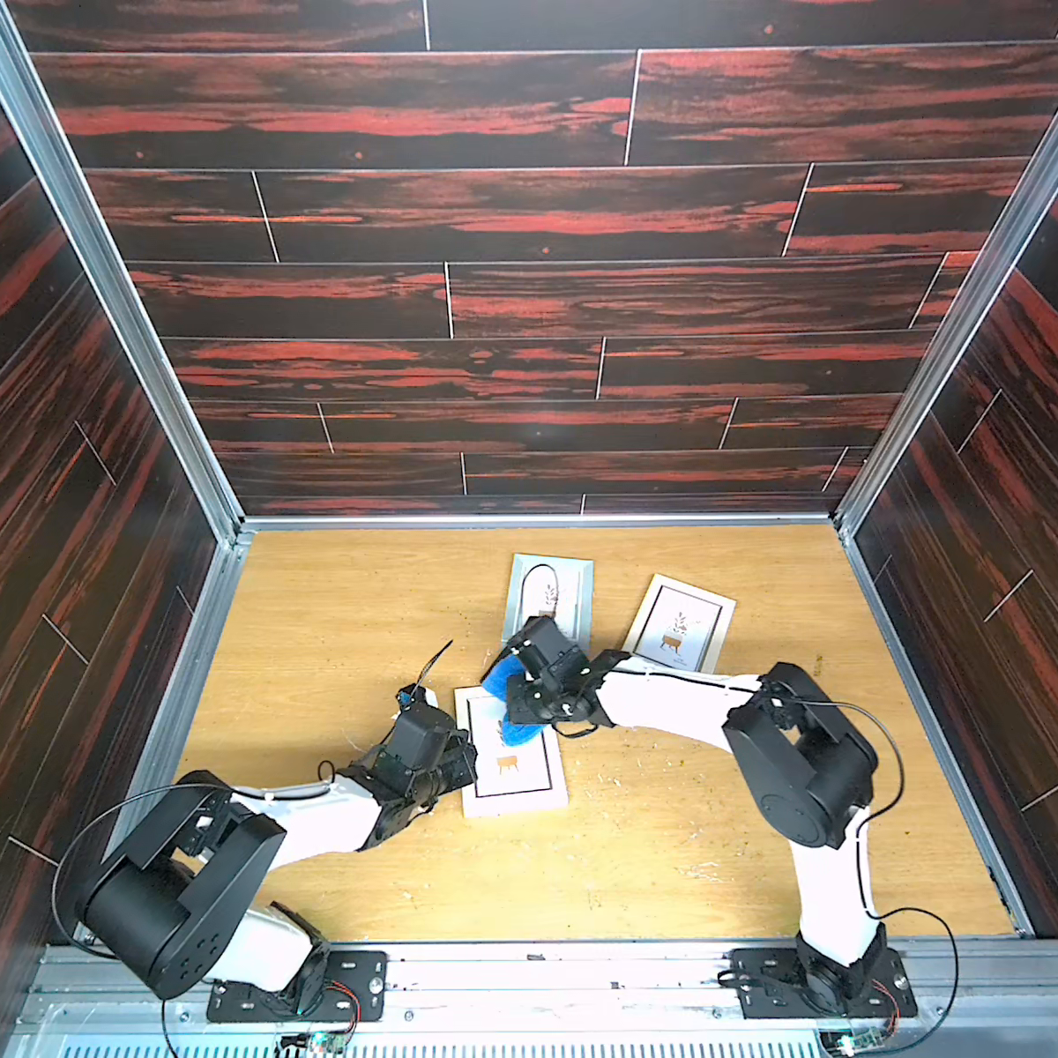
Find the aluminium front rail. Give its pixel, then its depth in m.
(479, 999), 0.751 m
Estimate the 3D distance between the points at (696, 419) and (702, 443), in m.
0.053
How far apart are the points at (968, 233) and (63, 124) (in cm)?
114.2
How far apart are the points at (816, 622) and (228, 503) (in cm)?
107.8
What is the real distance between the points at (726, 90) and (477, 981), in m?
1.063
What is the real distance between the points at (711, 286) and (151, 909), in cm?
94.8
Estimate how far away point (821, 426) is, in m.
1.094
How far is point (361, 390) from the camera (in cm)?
102.2
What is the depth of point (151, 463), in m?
1.009
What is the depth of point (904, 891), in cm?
82.2
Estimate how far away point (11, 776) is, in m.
0.717
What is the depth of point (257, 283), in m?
0.898
